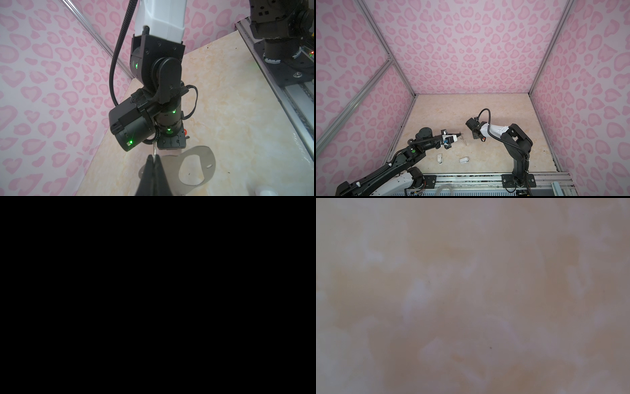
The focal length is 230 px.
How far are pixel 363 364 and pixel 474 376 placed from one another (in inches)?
1.96

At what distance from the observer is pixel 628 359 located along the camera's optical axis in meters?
0.118

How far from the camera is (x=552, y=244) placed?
0.115 meters

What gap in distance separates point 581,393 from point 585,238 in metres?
0.073

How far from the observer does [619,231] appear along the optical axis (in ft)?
0.398

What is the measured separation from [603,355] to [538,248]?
6.2 cm

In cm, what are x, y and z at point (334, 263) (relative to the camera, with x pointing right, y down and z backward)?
(-5.9, -1.2, -9.7)

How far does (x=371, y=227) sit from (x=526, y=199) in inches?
2.83

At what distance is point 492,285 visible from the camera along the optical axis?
0.108 metres

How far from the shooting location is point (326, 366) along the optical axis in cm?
9.3

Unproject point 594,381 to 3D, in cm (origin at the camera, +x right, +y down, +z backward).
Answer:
(6.3, 4.2, -11.4)

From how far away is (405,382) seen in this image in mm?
98

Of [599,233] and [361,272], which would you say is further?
[599,233]

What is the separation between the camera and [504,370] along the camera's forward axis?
4.18 inches

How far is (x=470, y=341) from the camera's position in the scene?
0.104 meters

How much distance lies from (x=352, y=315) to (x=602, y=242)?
124 millimetres

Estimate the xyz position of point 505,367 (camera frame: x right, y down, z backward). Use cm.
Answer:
(1.5, 3.3, -10.6)

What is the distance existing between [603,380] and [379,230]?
128 mm

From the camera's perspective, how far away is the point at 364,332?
0.317ft
